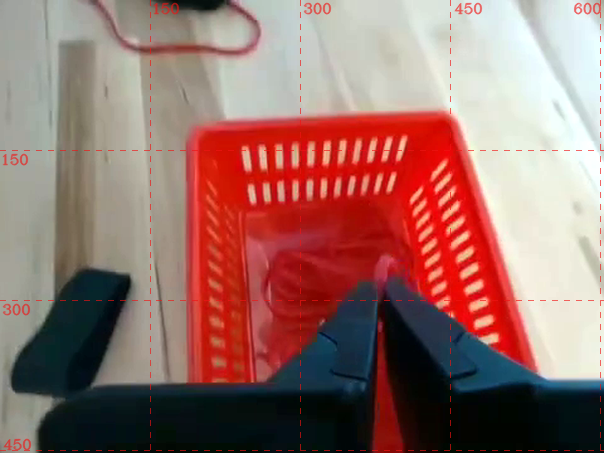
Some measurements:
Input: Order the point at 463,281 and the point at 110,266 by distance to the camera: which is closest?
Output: The point at 463,281 is in front.
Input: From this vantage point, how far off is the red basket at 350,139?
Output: Depth: 17.8 centimeters.
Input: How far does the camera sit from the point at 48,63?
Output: Roughly 24.9 centimeters from the viewpoint.
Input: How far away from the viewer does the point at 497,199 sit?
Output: That's 22.3 centimeters.
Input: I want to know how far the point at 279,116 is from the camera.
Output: Approximately 24.0 centimeters.
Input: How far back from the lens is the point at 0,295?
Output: Looks like 19.6 centimeters.
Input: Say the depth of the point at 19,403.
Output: The depth is 17.8 centimeters.
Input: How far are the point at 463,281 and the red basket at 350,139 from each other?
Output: Straight line: 7.8 centimeters.
